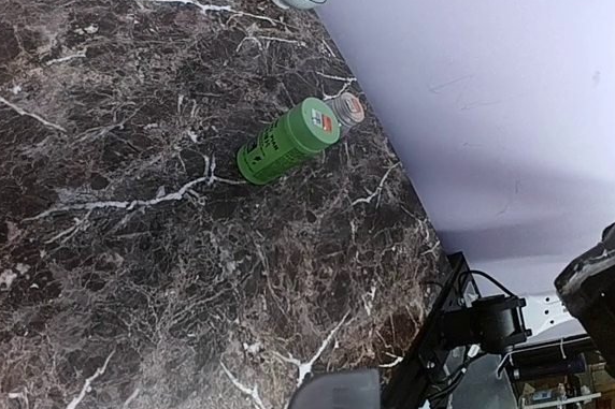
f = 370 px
the green bottle depth value = 32.1 centimeters
the green bottle measured width = 4.7 centimeters
